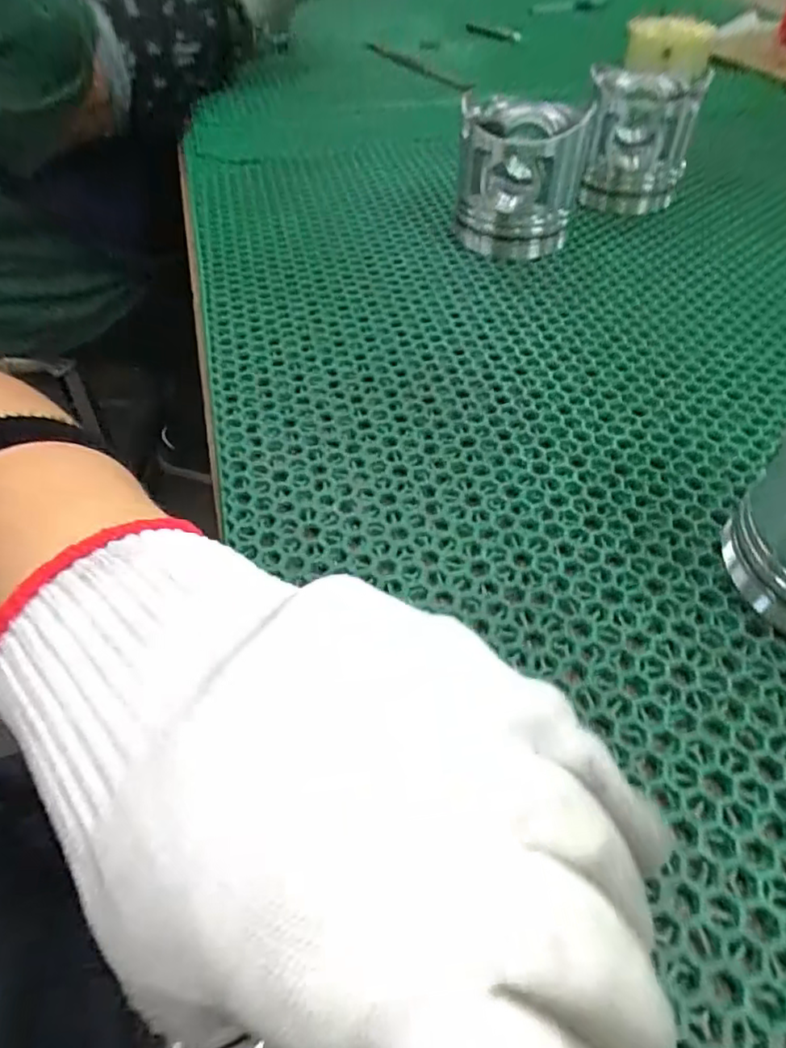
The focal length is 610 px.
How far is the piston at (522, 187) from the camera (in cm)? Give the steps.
Edges: (522, 98), (522, 261)
Physical span ≈ 12.4 cm
Span in the image = 261 - 98 = 163 px
Distance = focal length × physical span / span in the image = 610 × 12.4 / 163 = 46.4 cm
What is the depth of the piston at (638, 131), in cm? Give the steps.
Edges: (643, 72), (643, 215)
Physical span ≈ 12.0 cm
Span in the image = 215 - 72 = 143 px
Distance = focal length × physical span / span in the image = 610 × 12.0 / 143 = 51.2 cm
